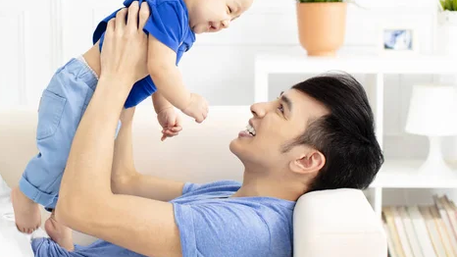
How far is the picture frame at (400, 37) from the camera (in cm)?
303.9
